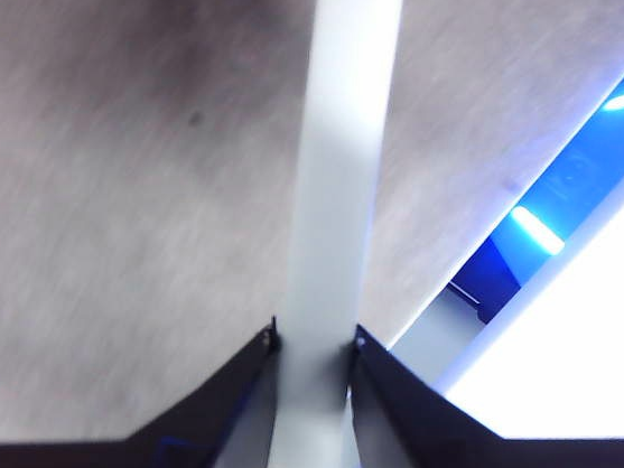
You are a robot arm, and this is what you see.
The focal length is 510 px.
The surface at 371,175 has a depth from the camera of 11 centimeters.
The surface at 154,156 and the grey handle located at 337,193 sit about 18 centimeters from each other.
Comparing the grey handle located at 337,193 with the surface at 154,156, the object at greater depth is the surface at 154,156.
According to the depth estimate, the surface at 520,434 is 27 centimeters from the camera.
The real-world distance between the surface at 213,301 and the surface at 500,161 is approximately 16 centimeters.
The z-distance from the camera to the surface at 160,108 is 25 centimeters.
